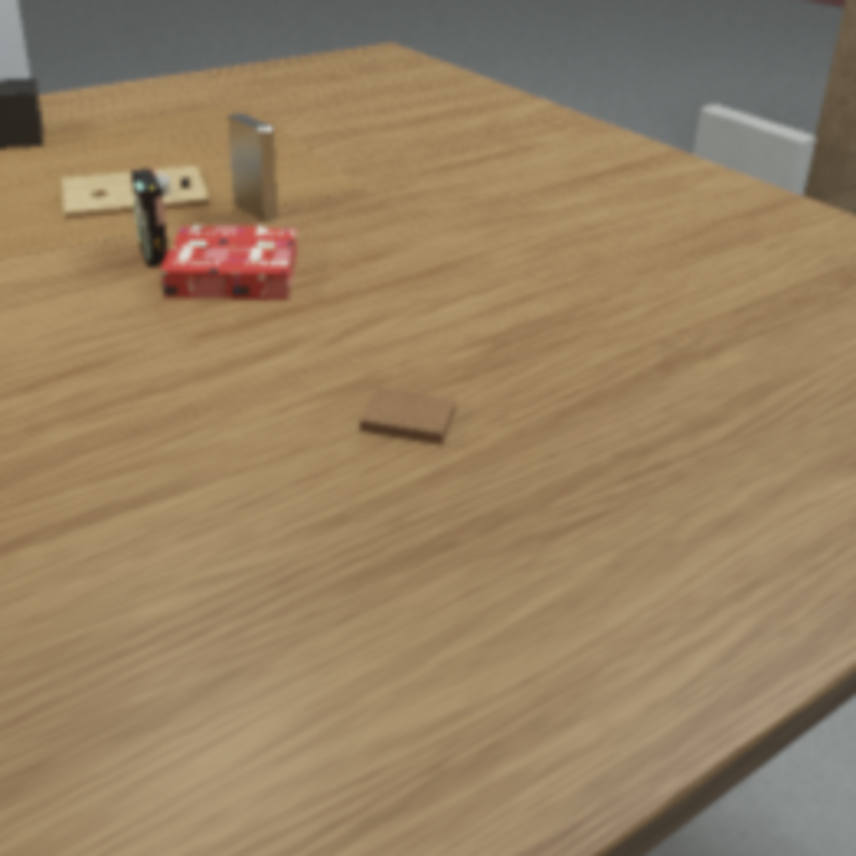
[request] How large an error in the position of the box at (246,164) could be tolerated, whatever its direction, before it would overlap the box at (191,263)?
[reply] 6.7 centimeters.
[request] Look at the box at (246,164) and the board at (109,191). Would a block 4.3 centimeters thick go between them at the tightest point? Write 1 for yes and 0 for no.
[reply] 0
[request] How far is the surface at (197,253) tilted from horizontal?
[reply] 0 deg.
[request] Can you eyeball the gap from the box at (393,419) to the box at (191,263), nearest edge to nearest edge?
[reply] 16.2 centimeters.
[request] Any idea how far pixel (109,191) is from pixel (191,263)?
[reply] 22.8 centimeters.
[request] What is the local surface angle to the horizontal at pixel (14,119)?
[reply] 90 deg.
